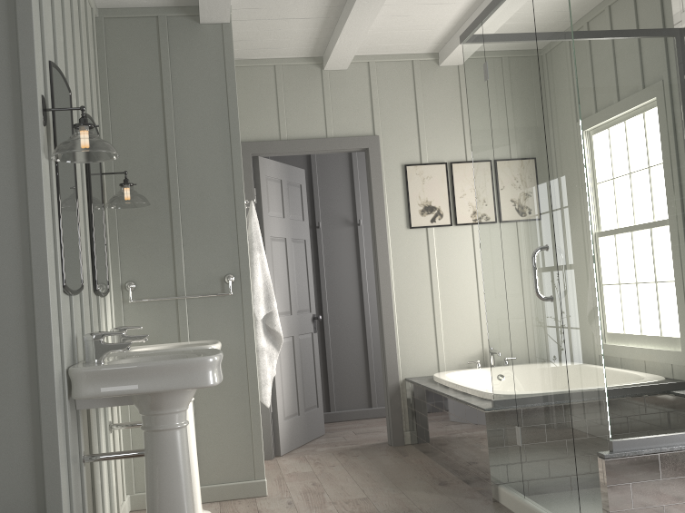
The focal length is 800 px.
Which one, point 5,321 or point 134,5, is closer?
point 5,321

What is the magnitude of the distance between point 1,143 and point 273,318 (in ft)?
7.45

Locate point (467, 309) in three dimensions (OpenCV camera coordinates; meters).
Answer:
(0.89, 0.38, 5.77)

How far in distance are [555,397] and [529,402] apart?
30 centimetres

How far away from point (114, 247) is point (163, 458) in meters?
1.71

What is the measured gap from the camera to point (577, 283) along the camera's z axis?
3.02 metres

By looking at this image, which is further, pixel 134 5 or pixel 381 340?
pixel 381 340

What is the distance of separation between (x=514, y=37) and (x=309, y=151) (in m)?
2.43

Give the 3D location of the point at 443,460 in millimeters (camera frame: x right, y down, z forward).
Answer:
(606, 1226, 4830)

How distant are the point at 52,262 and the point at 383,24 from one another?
3.09 m

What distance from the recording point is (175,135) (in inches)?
177

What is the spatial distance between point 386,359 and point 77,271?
289cm

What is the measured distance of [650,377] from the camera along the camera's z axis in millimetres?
2880

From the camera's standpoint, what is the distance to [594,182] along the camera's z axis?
2.89 metres

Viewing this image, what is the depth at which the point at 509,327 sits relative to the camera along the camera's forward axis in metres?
3.75

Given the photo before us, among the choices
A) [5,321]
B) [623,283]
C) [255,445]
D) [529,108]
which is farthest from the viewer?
[255,445]

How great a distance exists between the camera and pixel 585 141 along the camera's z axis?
290cm

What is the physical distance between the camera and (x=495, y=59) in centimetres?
367

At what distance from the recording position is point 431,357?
18.7 ft

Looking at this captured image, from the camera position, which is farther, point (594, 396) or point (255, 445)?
point (255, 445)

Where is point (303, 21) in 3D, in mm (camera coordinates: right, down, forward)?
(-237, -1453, 4954)

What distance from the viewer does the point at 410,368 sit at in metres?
5.68

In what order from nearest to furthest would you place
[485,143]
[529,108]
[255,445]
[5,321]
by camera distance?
[5,321] < [529,108] < [485,143] < [255,445]
